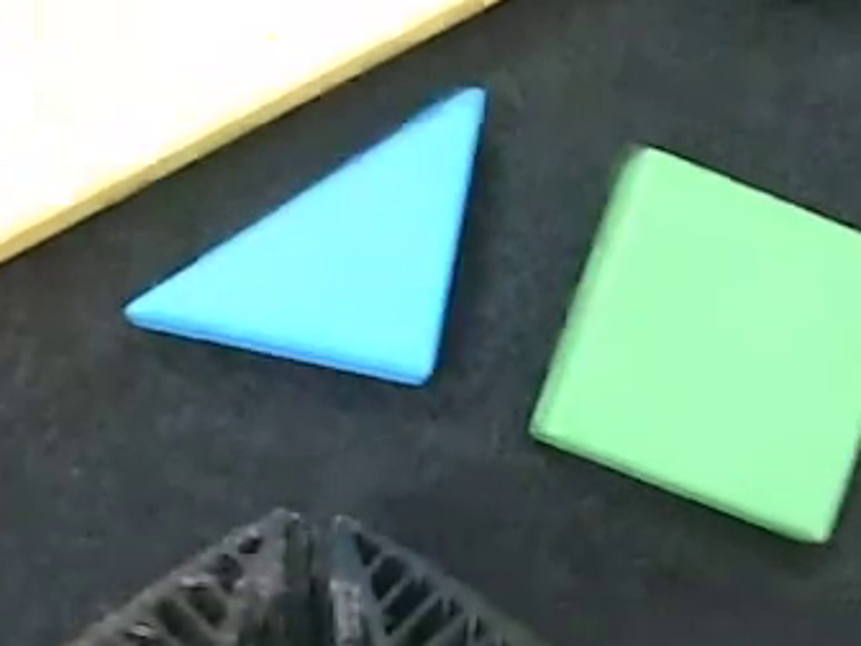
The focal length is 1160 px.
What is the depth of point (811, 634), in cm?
13.7
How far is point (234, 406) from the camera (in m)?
0.13
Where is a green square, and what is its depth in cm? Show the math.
Position in the image: (736, 321)
Endpoints: (673, 489), (783, 204)
Apparent span = sqrt((783 - 673)^2 + (489 - 204)^2) = 305 px
True span: about 3.4 cm
Depth = focal length * true span / apparent span = 1160 * 3.4 / 305 = 12.9 cm
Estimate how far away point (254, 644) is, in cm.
11.1
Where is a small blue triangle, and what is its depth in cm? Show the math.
Position in the image: (336, 280)
Endpoints: (300, 195), (421, 382)
Apparent span = sqrt((421 - 300)^2 + (382 - 195)^2) = 223 px
True span: about 2.5 cm
Depth = focal length * true span / apparent span = 1160 * 2.5 / 223 = 13.0 cm
